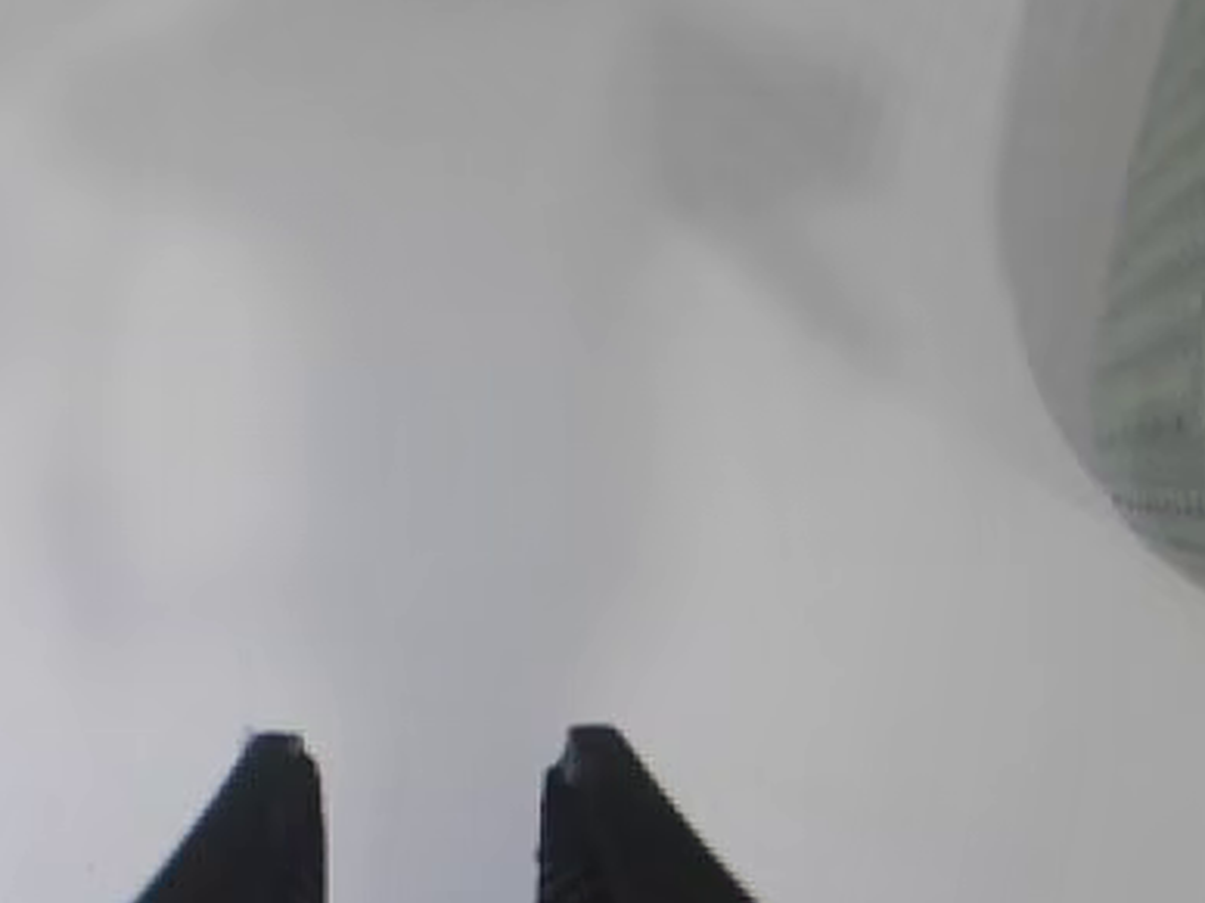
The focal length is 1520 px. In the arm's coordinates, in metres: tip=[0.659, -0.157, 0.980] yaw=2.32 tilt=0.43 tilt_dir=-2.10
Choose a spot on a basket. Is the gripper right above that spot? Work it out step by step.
Basket: at (1178, 299)
Spot straight below the gripper: (526, 566)
Gap right in the image ≈ 0.099 m
Gap up in the image ≈ 0.046 m
Image right, in the arm's axes = (cos(yaw), sin(yaw)) = (cos(2.32), sin(2.32)) = (-0.681, 0.732)
Image up, in the arm's axes = (-sin(yaw), cos(yaw)) = (-0.732, -0.681)
Move = gap right × image right + gap up × image up = 0.099 × (-0.681, 0.732) + 0.046 × (-0.732, -0.681) = (-0.101, 0.041) m
Goal = tip + move = (0.659, -0.157) + (-0.101, 0.041) = (0.558, -0.116) m
Distance to move = √((-0.101)² + 0.041²) = 0.109 m
Lined up (within 0.02 m)? 0.109 ≥ 0.02, so no
